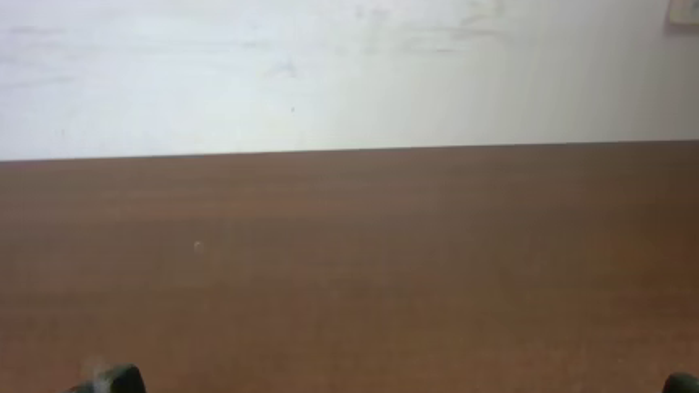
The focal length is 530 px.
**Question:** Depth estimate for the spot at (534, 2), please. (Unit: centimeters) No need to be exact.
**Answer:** 54 centimeters.

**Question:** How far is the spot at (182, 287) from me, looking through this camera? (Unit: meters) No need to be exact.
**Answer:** 0.42 meters.

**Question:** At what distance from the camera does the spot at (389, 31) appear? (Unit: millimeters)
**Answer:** 566 millimeters.

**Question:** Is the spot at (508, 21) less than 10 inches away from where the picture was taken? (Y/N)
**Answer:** N.

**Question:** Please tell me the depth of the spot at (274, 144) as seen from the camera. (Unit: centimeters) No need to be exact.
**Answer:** 63 centimeters.

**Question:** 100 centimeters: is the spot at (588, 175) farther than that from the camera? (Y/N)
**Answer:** N.

